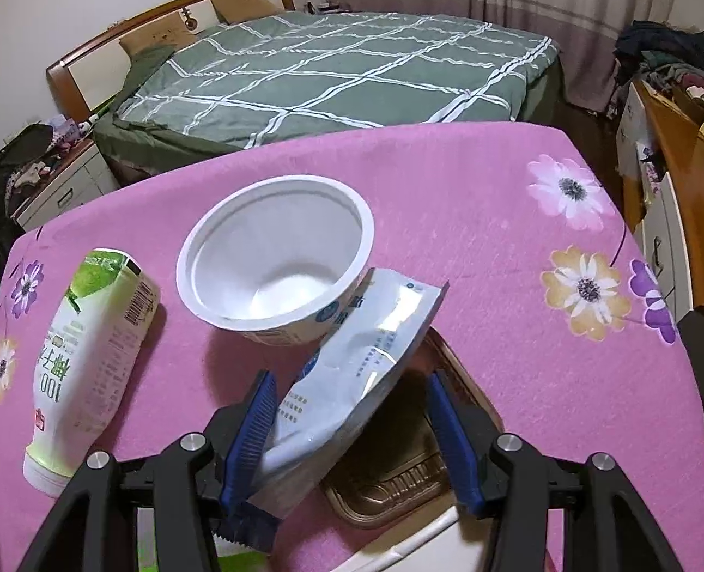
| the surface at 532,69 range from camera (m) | 0.87 |
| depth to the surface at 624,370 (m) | 0.14 |
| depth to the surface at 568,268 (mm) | 177 |
